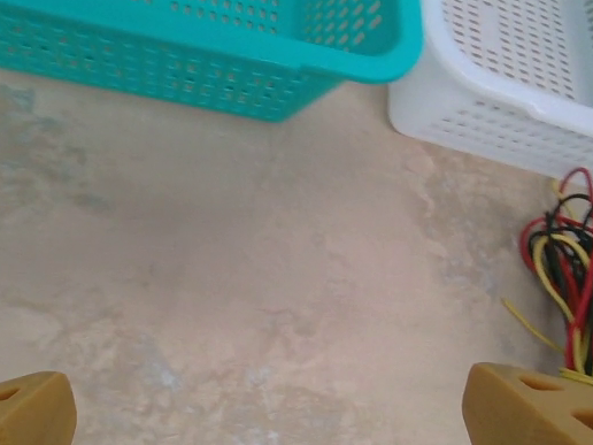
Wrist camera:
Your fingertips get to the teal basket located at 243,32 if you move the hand 0.4 inches to the left, 2.4 inches up and 5.3 inches forward.
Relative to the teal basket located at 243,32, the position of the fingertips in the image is lower.
